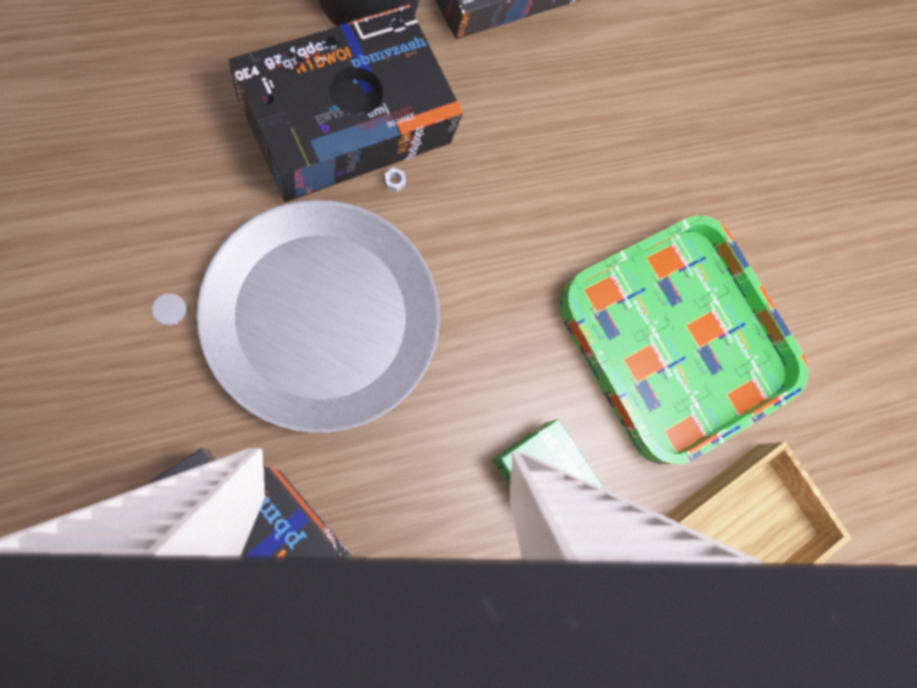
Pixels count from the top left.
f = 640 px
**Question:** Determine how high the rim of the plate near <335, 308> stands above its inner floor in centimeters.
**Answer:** 0.8

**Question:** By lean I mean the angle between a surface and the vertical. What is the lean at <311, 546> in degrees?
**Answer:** 90

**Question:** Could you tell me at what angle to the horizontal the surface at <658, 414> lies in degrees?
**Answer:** 0

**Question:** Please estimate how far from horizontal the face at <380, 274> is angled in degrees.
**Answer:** 0

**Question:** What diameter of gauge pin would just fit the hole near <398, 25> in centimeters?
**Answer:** 1.0

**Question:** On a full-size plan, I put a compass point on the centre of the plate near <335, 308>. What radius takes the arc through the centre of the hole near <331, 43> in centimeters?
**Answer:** 16.6

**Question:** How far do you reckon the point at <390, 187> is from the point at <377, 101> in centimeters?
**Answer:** 5.4

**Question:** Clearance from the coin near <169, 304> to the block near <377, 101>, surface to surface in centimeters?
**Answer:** 8.9

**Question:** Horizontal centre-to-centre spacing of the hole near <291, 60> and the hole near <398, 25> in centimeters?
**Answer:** 7.4

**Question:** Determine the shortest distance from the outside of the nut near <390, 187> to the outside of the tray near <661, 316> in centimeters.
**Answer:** 12.7

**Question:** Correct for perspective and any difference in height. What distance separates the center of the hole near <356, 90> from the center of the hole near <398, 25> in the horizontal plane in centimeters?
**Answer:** 5.6

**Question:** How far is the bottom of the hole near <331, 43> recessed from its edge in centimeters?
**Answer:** 0.7

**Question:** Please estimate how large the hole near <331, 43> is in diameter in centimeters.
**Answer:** 0.9

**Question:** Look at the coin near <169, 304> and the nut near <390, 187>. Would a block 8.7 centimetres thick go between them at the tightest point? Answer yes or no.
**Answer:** Yes.

